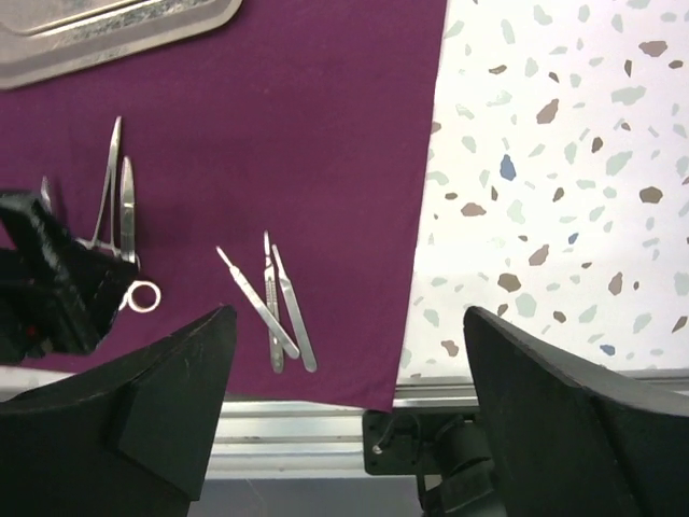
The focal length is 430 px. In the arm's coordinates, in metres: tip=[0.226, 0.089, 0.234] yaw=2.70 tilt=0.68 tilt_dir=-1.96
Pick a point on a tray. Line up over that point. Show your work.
Tray: pixel (51, 38)
Going straight down, the gripper lands at: (363, 235)
Error right in the image: about -0.251 m
Error up in the image: about 0.160 m
Image right, in the arm's axes = (cos(yaw), sin(yaw)) = (cos(2.70), sin(2.70)) = (-0.904, 0.427)
Image up, in the arm's axes = (-sin(yaw), cos(yaw)) = (-0.427, -0.904)
Move = error right * image right + error up * image up = -0.251 * (-0.904, 0.427) + 0.160 * (-0.427, -0.904) = (0.159, -0.252) m
Goal = tip + move = (0.226, 0.089) + (0.159, -0.252) = (0.385, -0.163) m
Distance to move = sqrt(0.159^2 + (-0.252)^2) = 0.298 m
Lined up to begin with (within 0.02 m)? 0.298 >= 0.02, so no
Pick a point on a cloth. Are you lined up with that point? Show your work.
Cloth: pixel (281, 123)
Going straight down, the gripper lands at: (363, 235)
Error right in the image: about -0.067 m
Error up in the image: about 0.093 m
Image right, in the arm's axes = (cos(yaw), sin(yaw)) = (cos(2.70), sin(2.70)) = (-0.904, 0.427)
Image up, in the arm's axes = (-sin(yaw), cos(yaw)) = (-0.427, -0.904)
Move = error right * image right + error up * image up = -0.067 * (-0.904, 0.427) + 0.093 * (-0.427, -0.904) = (0.021, -0.113) m
Goal = tip + move = (0.226, 0.089) + (0.021, -0.113) = (0.247, -0.024) m
Distance to move = sqrt(0.021^2 + (-0.113)^2) = 0.115 m
Lined up (within 0.02 m)? 0.115 >= 0.02, so no
